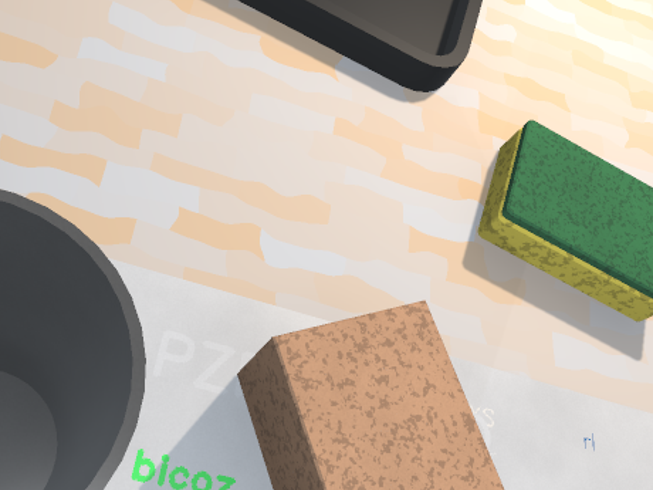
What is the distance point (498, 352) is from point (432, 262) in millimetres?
52

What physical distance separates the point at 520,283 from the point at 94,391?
0.228 m

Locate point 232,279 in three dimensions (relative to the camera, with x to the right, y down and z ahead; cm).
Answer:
(-4.0, 1.4, 28.7)

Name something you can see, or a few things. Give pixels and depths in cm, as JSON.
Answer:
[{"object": "sponge", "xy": [585, 223], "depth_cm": 34.1}, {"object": "box", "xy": [368, 442], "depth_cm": 22.6}]

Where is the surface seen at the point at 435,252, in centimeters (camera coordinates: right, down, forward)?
(5.2, 0.4, 33.4)

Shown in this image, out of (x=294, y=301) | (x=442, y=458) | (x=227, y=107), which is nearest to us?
(x=442, y=458)

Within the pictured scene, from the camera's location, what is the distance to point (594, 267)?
340 mm

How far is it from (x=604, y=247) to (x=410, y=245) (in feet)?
0.304

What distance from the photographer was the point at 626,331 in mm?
358

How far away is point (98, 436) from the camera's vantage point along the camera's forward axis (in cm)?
16.6

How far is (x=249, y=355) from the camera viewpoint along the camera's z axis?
275 millimetres

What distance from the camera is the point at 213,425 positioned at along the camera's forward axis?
257 mm

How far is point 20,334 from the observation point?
0.681 ft

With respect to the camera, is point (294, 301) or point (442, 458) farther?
point (294, 301)

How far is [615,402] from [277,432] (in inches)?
7.15

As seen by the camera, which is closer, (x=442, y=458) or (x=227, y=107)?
(x=442, y=458)

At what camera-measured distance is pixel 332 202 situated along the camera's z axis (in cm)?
32.4

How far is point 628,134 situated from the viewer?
429mm
